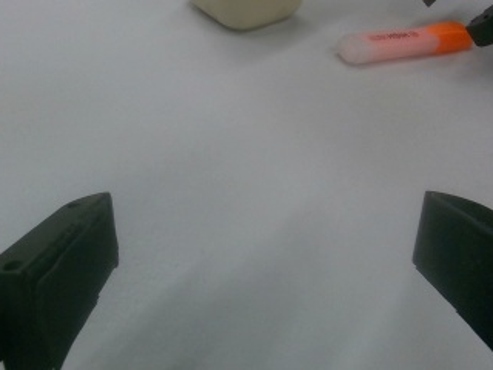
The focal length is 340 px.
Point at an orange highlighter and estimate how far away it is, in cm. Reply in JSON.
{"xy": [442, 37], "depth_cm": 25.7}
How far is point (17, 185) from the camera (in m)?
0.159
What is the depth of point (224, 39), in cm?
25.6
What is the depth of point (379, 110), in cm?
21.6
